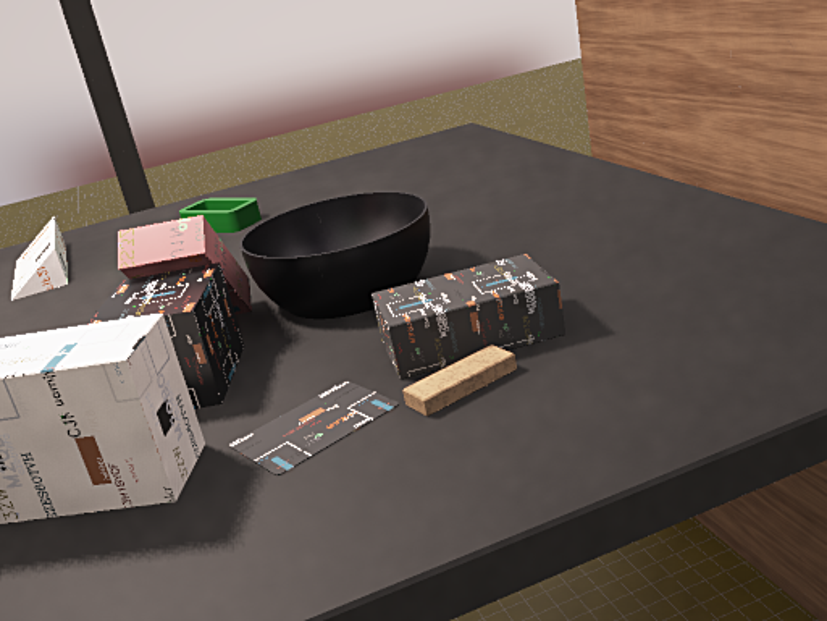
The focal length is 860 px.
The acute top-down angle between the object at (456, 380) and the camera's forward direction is 60 deg.
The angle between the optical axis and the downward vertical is 67 deg.
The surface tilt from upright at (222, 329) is 0 deg.
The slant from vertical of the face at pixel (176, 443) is 0 deg.
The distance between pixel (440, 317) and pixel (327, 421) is 9.1 cm.
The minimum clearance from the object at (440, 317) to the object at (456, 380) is 0.7 cm.
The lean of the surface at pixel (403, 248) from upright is 6 deg.
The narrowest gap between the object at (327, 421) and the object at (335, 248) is 9.3 cm.
